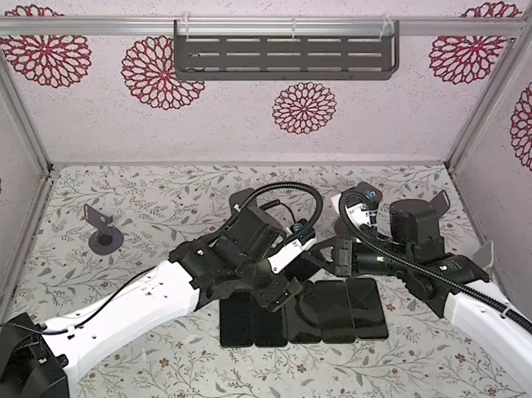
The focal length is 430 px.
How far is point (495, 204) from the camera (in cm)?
110.6
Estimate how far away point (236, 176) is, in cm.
122.0
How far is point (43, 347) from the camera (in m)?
0.46
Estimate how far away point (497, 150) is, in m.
1.10
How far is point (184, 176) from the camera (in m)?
1.22
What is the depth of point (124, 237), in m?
1.08
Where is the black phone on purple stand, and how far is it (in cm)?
(236, 322), 92.5 cm
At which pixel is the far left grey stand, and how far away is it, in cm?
(107, 239), 106.4 cm
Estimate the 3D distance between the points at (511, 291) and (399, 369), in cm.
39.5
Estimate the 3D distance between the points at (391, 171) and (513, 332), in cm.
78.9
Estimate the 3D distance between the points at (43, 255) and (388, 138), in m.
0.98
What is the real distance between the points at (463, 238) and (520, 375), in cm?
66.2
